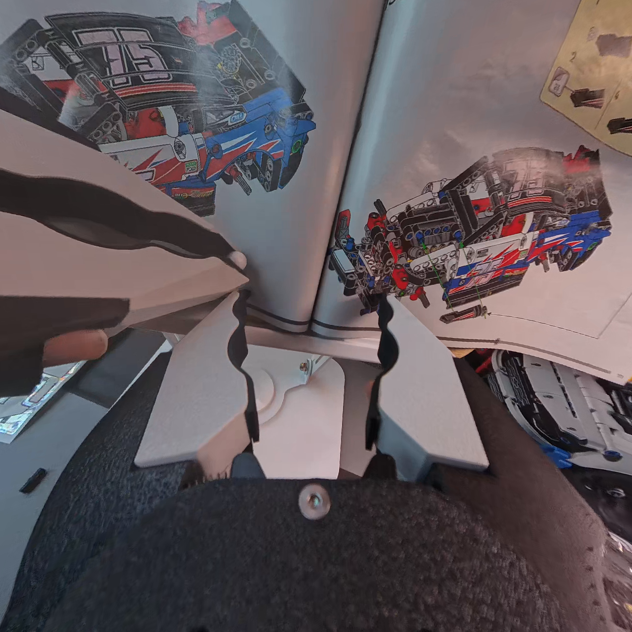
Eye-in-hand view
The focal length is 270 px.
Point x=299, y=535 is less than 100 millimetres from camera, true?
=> Yep.
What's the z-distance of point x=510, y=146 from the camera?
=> 131 millimetres.
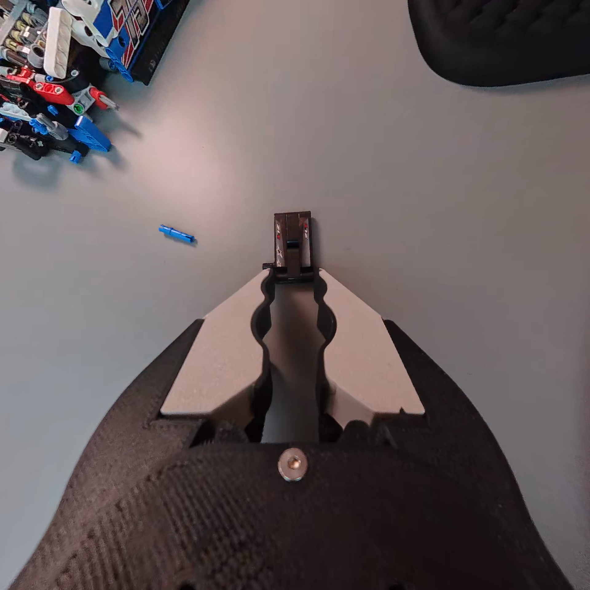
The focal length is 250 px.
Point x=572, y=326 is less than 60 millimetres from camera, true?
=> Nope.
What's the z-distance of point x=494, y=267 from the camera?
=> 148 millimetres.
